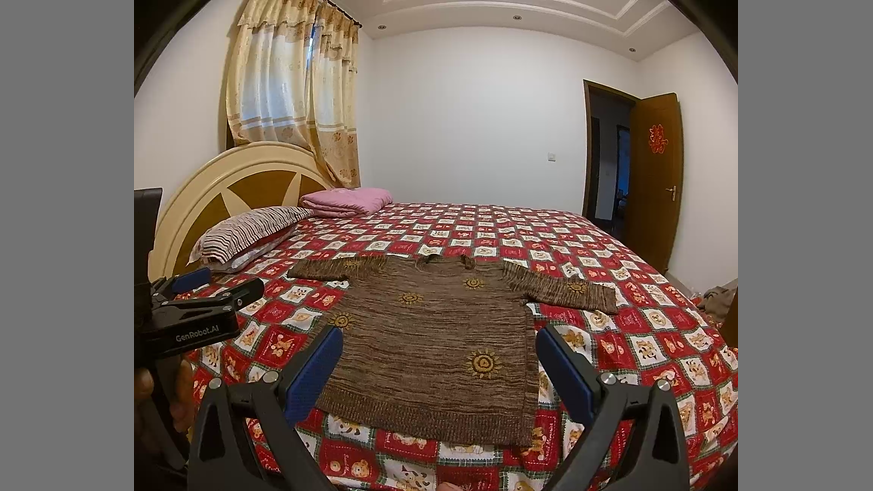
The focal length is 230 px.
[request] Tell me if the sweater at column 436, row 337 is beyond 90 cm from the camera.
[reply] no
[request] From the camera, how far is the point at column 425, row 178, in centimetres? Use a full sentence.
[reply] Relative to the camera, the point at column 425, row 178 sits at a depth of 229 cm.
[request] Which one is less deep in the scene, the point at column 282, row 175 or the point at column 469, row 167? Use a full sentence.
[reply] Checking the point at column 282, row 175 against the point at column 469, row 167, the one with less depth is the point at column 282, row 175.
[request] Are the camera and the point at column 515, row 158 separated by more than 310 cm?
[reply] no
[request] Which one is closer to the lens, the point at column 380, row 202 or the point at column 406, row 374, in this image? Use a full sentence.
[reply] Of the point at column 380, row 202 and the point at column 406, row 374, the one in front from the camera's view is the point at column 406, row 374.
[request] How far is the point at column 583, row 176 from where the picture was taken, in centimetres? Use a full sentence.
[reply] The estimated depth of the point at column 583, row 176 from the camera is 210 cm.
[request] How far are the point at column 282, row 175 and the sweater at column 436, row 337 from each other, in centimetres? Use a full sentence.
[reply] In the real scene, the point at column 282, row 175 and the sweater at column 436, row 337 are separated by 142 cm, point to point.
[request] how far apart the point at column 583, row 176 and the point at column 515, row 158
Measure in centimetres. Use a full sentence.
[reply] As the crow flies, the point at column 583, row 176 to the point at column 515, row 158 is 82 cm.
